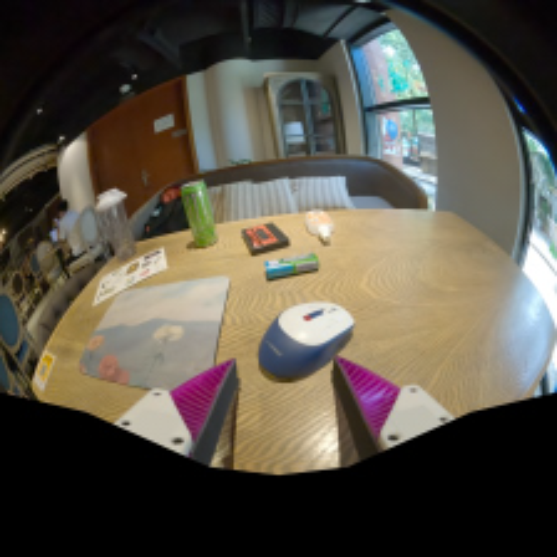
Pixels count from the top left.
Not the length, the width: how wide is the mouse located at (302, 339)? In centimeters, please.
Best guess: 6.9 centimeters.

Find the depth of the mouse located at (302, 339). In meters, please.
Roughly 0.198 meters.

